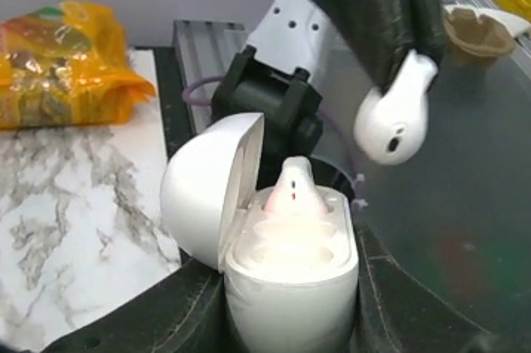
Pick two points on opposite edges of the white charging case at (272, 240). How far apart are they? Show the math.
True span: about 4.7 cm
Opposite edges: (204, 131), (341, 350)
Span in the image = sqrt((341 - 204)^2 + (350 - 131)^2) = 258 px
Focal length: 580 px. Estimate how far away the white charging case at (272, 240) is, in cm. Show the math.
Distance from the camera = focal length * true span / span in the image = 580 * 4.7 / 258 = 10.6 cm
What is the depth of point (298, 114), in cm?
45.3
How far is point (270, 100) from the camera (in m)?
0.46
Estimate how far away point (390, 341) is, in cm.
7.7
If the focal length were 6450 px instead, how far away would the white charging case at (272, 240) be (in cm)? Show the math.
Distance from the camera = focal length * true span / span in the image = 6450 * 4.7 / 258 = 117.5 cm
